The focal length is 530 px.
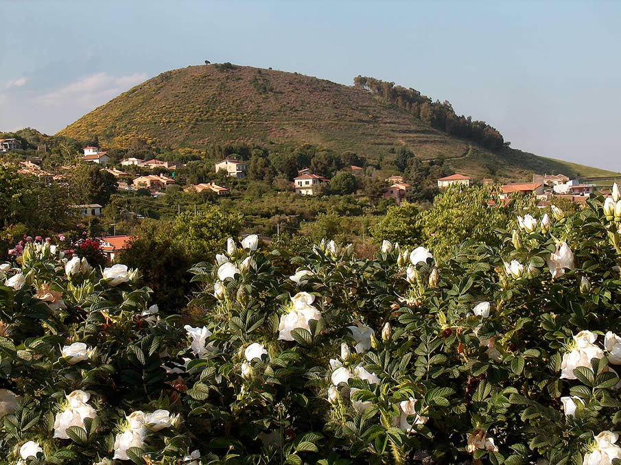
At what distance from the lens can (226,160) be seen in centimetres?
5197

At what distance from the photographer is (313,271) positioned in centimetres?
204

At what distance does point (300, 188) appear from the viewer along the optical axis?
4731 cm

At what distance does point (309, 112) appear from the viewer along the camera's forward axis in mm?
75812

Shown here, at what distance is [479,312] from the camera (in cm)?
176

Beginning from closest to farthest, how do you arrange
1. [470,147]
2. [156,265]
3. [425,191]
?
[156,265], [425,191], [470,147]

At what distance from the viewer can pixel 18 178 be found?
444 inches

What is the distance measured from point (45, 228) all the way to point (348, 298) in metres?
10.6

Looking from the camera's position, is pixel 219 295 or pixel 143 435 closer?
pixel 143 435

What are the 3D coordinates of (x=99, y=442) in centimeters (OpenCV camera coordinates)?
(-59, 59, 147)

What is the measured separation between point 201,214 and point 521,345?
1153cm

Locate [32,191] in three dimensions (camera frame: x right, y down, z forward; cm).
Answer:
(-593, -89, 1121)

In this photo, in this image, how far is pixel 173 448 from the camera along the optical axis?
1318 mm

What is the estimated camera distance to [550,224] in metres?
2.31

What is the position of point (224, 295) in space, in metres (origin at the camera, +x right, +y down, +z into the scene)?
(-0.31, 0.22, 1.86)

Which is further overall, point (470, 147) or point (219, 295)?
point (470, 147)

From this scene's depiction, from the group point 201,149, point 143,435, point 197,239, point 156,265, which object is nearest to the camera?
point 143,435

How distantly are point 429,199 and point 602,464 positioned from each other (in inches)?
1738

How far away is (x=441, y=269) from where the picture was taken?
210 centimetres

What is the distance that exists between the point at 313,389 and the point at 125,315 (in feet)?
2.26

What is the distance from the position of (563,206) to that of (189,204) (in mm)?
24118

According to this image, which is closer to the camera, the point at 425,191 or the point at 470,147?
the point at 425,191

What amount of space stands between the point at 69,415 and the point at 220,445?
42 cm
